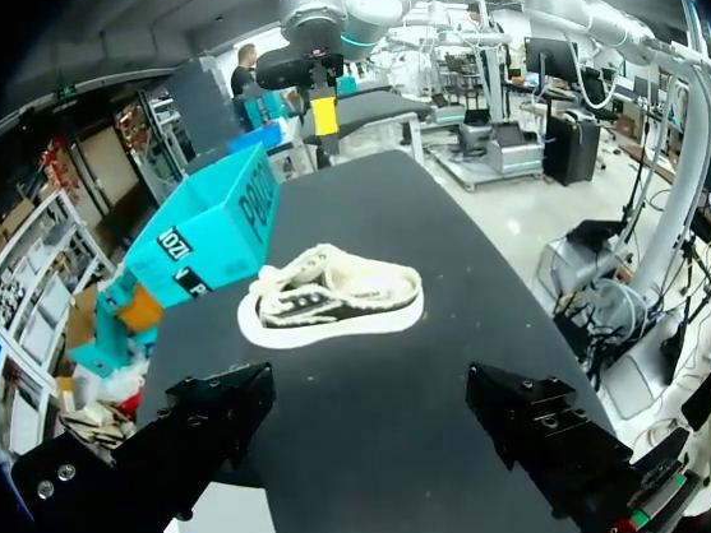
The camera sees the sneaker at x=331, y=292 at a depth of 29.0 centimetres.
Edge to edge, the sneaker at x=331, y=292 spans 11.9 centimetres.
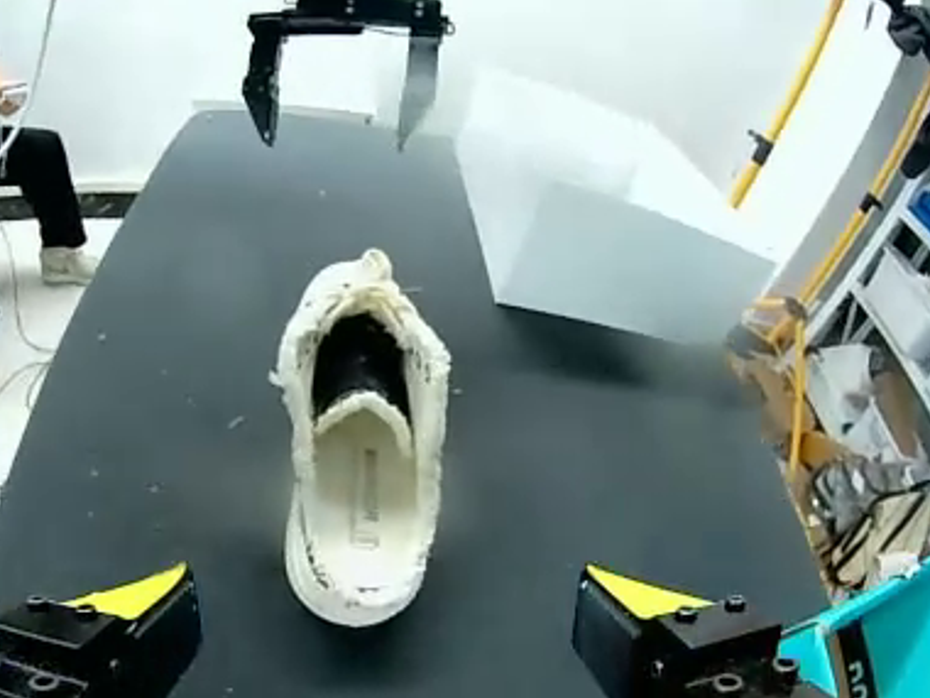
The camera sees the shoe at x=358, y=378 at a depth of 28.6 centimetres.
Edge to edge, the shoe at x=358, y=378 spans 7.5 centimetres.
